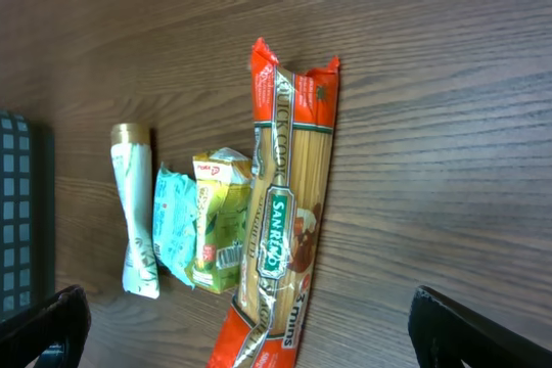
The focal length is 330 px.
- How far are the gripper fingertips from the gold cap seen at (129, 132)?
Options: 35.3 cm | 50.2 cm
- 35.3 cm
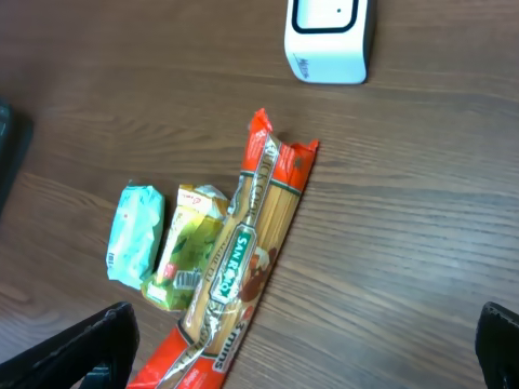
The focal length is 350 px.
- How far are the gripper fingertips from the barcode label seen at (186, 280)?
Options: 31.1 cm | 64.3 cm
- 31.1 cm
